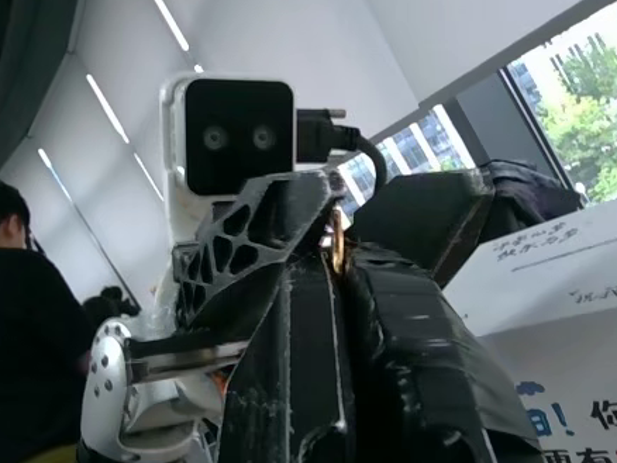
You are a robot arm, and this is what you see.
So how far away from us is the spot at (x=564, y=456) in this picture? Roughly is fine. 0.22 meters
How far is the spot at (x=581, y=375) from where the picture was taken? Roughly is fine. 0.20 meters
How far does the camera sit from the spot at (x=592, y=418)? Roughly is fine. 0.20 meters
